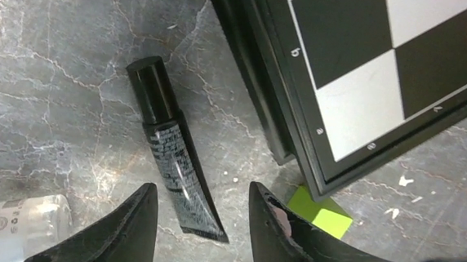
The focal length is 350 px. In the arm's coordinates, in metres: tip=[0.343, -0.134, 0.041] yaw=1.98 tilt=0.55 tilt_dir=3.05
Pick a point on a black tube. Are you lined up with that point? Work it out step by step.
Black tube: at (168, 135)
Going straight down, the gripper lands at: (200, 188)
Offset right in the image ≈ -0.012 m
Offset up in the image ≈ 0.025 m
Image right, in the arm's axes = (cos(yaw), sin(yaw)) = (cos(1.98), sin(1.98)) = (-0.398, 0.917)
Image up, in the arm's axes = (-sin(yaw), cos(yaw)) = (-0.917, -0.398)
Move = offset right · image right + offset up · image up = -0.012 · (-0.398, 0.917) + 0.025 · (-0.917, -0.398) = (-0.018, -0.021) m
Goal = tip + move = (0.343, -0.134) + (-0.018, -0.021) = (0.325, -0.155) m
Distance to move = √((-0.018)² + (-0.021)²) = 0.028 m
Lined up (within 0.02 m)? 0.028 ≥ 0.02, so no
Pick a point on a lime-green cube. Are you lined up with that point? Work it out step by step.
Lime-green cube: at (322, 213)
Going straight down, the gripper lands at: (200, 188)
Offset right in the image ≈ 0.067 m
Offset up in the image ≈ -0.029 m
Image right, in the arm's axes = (cos(yaw), sin(yaw)) = (cos(1.98), sin(1.98)) = (-0.398, 0.917)
Image up, in the arm's axes = (-sin(yaw), cos(yaw)) = (-0.917, -0.398)
Move = offset right · image right + offset up · image up = 0.067 · (-0.398, 0.917) + (-0.029) · (-0.917, -0.398) = (0.000, 0.073) m
Goal = tip + move = (0.343, -0.134) + (0.000, 0.073) = (0.343, -0.061) m
Distance to move = √(0.000² + 0.073²) = 0.073 m
Lined up (within 0.02 m)? 0.073 ≥ 0.02, so no
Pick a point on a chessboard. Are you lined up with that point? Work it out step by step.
Chessboard: at (408, 27)
Going straight down, the gripper lands at: (200, 188)
Offset right in the image ≈ 0.080 m
Offset up in the image ≈ 0.064 m
Image right, in the arm's axes = (cos(yaw), sin(yaw)) = (cos(1.98), sin(1.98)) = (-0.398, 0.917)
Image up, in the arm's axes = (-sin(yaw), cos(yaw)) = (-0.917, -0.398)
Move = offset right · image right + offset up · image up = 0.080 · (-0.398, 0.917) + 0.064 · (-0.917, -0.398) = (-0.091, 0.048) m
Goal = tip + move = (0.343, -0.134) + (-0.091, 0.048) = (0.252, -0.086) m
Distance to move = √((-0.091)² + 0.048²) = 0.103 m
Lined up (within 0.02 m)? 0.103 ≥ 0.02, so no
